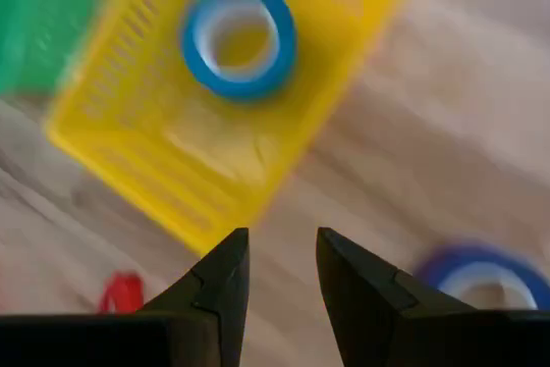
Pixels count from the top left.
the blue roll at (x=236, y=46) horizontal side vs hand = left
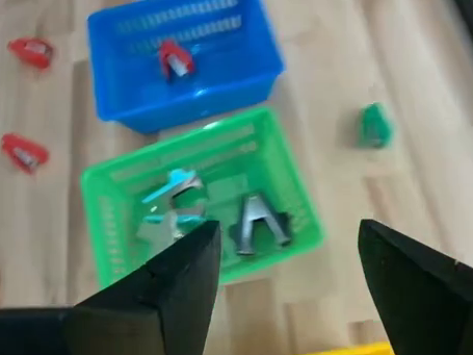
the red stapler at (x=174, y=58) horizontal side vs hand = left
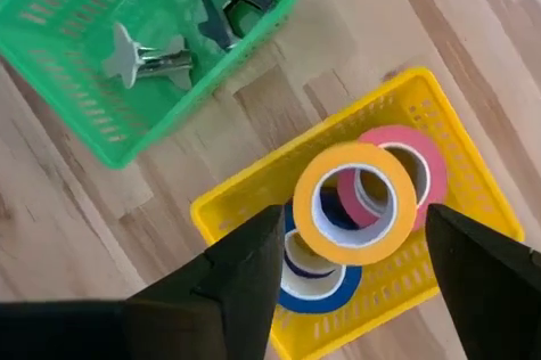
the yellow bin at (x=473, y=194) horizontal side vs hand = right
